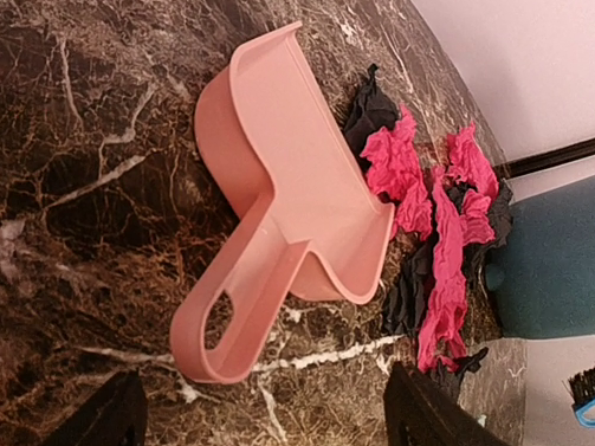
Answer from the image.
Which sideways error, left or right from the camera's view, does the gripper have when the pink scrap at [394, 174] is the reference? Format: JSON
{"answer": "left"}
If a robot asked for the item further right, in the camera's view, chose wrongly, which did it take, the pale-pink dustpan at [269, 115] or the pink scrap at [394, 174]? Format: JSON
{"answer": "the pale-pink dustpan"}
